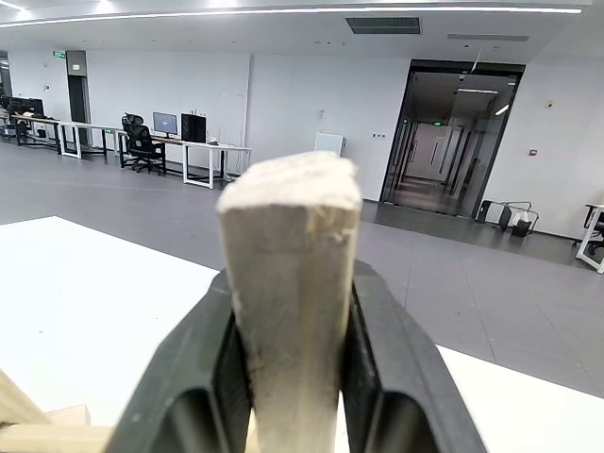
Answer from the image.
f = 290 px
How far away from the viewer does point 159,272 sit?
52.3 cm from the camera.
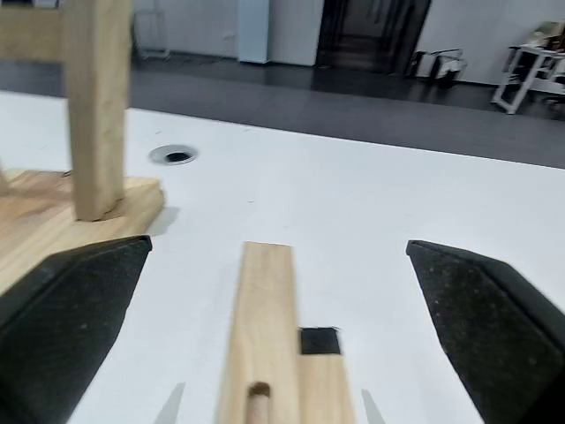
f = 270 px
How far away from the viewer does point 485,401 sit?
6.3 cm from the camera.
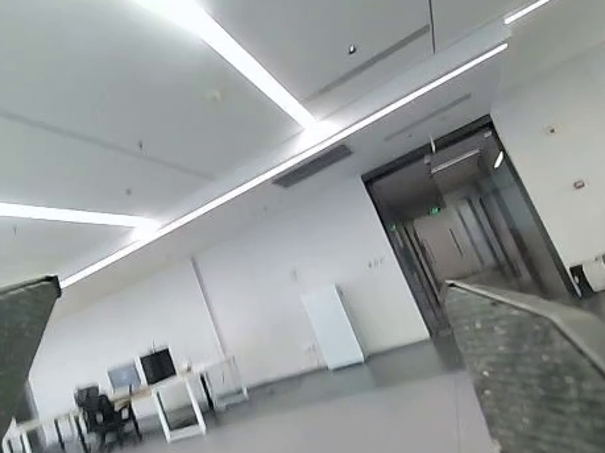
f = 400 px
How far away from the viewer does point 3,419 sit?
6.4 cm from the camera.
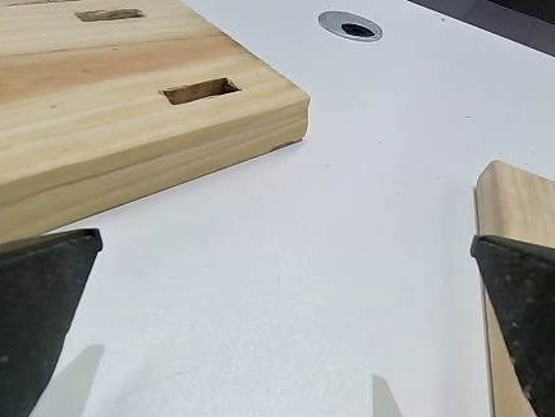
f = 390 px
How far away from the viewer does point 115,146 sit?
14.8 cm from the camera.
